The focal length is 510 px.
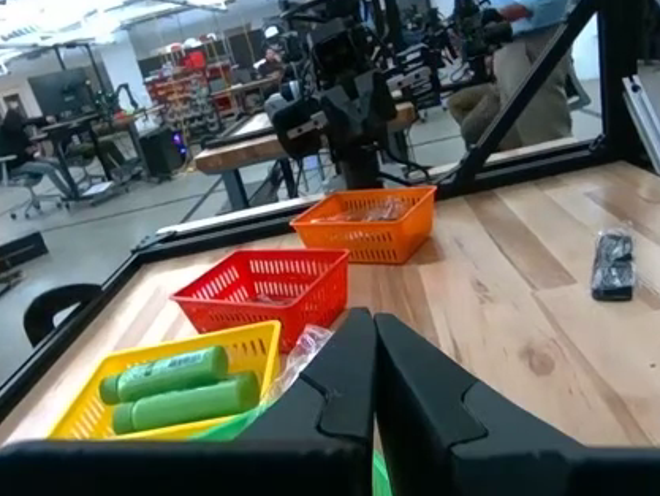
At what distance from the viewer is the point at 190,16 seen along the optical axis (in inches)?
187.63

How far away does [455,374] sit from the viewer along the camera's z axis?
0.075 metres

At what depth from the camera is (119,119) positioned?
15.717 ft

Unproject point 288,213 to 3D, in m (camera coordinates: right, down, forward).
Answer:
(-0.071, -0.060, 0.888)

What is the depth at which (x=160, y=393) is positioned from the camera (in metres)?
0.389

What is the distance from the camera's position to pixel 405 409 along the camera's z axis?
0.246 feet

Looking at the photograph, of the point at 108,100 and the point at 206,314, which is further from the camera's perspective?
the point at 108,100

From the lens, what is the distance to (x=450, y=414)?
0.209 ft

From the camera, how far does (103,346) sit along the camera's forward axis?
615mm

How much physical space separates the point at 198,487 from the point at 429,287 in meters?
0.518

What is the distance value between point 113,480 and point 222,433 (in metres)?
0.301

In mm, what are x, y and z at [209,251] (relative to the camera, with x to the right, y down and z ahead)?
(-202, 6, 860)

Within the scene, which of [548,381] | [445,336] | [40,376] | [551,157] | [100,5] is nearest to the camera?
[548,381]

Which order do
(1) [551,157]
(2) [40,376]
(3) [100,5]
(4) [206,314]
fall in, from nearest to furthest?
(4) [206,314] < (2) [40,376] < (1) [551,157] < (3) [100,5]

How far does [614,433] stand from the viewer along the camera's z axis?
1.006 feet

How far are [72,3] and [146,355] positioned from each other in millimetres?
5113

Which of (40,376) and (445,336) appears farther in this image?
(40,376)

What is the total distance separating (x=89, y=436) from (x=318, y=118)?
0.398 metres

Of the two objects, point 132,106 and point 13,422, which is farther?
point 132,106

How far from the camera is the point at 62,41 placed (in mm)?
4574

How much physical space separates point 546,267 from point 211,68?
4791mm

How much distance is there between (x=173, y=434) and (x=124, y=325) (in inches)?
14.22

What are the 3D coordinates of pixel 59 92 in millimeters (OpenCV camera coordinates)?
(-2458, -1407, 4630)
